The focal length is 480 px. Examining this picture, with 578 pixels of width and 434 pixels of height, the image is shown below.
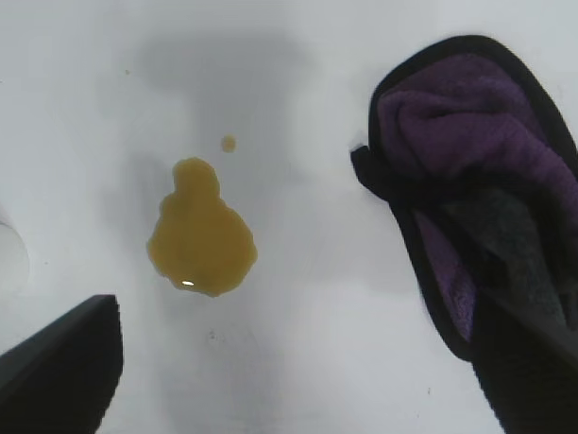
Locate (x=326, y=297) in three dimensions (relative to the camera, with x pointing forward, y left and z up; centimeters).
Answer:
(25.2, -1.9, -4.2)

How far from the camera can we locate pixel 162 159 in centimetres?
28.2

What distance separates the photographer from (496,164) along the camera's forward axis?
0.623 ft

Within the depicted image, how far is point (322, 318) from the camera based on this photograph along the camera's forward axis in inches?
10.00

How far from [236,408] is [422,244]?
0.142 metres

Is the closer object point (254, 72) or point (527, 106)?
point (527, 106)

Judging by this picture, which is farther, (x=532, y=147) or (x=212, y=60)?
(x=212, y=60)

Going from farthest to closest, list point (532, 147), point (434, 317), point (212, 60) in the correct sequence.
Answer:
point (212, 60) > point (434, 317) > point (532, 147)

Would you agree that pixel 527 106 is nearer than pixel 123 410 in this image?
Yes

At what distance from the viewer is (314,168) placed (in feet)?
0.815

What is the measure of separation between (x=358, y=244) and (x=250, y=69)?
0.357 feet

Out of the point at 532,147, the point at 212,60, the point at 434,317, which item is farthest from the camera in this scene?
the point at 212,60

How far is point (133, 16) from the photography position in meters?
0.282

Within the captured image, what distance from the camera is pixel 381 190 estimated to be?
0.225 metres

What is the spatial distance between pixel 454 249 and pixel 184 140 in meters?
0.158

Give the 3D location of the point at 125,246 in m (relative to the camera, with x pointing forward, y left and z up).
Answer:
(0.297, 0.100, -0.018)

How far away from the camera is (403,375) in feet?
0.790

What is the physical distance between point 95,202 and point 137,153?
0.144ft

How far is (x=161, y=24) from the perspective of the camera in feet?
0.905

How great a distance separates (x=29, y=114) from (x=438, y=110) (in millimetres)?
258

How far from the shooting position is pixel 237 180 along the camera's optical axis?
26.5 centimetres

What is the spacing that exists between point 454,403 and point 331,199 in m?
0.112

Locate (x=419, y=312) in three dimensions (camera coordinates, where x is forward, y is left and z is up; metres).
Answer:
(0.235, -0.063, -0.046)
